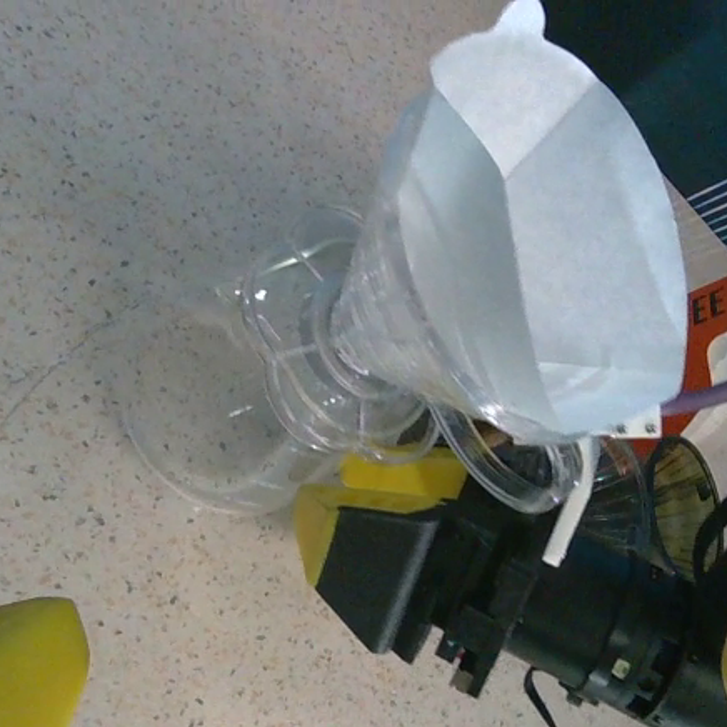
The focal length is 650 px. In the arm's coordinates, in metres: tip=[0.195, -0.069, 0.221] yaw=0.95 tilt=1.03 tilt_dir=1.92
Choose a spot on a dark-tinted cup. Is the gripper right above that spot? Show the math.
Dark-tinted cup: at (676, 484)
Where the gripper would land: (20, 615)
Offset right in the picture ≈ 0.412 m
Offset up in the picture ≈ 0.094 m
Picture right, in the arm's axes = (cos(yaw), sin(yaw)) = (cos(0.95), sin(0.95)) = (0.582, 0.813)
Picture up, in the arm's axes = (-sin(yaw), cos(yaw)) = (-0.813, 0.582)
Move = offset right × picture right + offset up × picture up = 0.412 × (0.582, 0.813) + 0.094 × (-0.813, 0.582) = (0.163, 0.390) m
New position = tip + move = (0.195, -0.069) + (0.163, 0.390) = (0.358, 0.321) m
Distance to move = √(0.163² + 0.390²) = 0.423 m
Lined up (within 0.02 m)? 0.423 ≥ 0.02, so no
